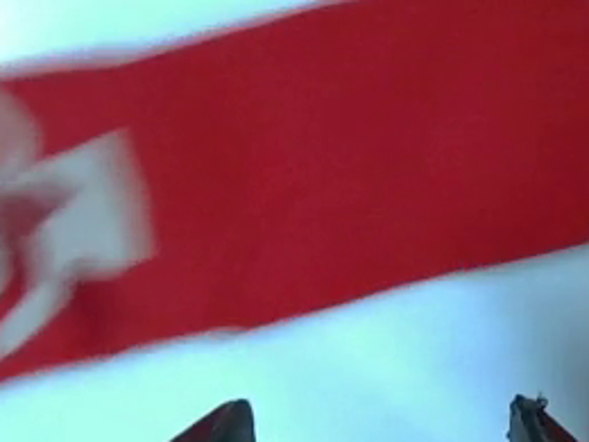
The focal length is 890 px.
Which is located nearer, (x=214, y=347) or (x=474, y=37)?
(x=474, y=37)

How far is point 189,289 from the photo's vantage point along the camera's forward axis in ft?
0.829

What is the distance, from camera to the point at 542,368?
0.268m

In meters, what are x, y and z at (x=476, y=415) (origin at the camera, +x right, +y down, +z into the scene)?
(0.057, 0.061, 0.272)

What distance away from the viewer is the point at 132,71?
0.245 m

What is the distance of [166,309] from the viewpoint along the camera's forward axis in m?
0.254

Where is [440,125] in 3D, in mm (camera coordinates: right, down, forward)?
(40, -26, 243)

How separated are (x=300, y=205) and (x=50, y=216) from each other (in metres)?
0.067

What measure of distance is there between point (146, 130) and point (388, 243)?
0.235 ft

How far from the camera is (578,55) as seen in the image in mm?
235

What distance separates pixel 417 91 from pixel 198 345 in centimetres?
9.9

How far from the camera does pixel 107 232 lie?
0.251 m

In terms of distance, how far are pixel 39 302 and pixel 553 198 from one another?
145 mm

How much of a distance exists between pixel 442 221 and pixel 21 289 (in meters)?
0.117

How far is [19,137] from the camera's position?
247 millimetres

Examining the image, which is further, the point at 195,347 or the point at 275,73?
the point at 195,347

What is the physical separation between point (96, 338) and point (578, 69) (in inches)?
5.99

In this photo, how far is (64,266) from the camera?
253 mm

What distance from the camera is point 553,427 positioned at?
0.125m

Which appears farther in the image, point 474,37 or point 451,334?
point 451,334

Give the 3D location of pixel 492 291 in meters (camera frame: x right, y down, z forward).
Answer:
(0.060, 0.021, 0.263)
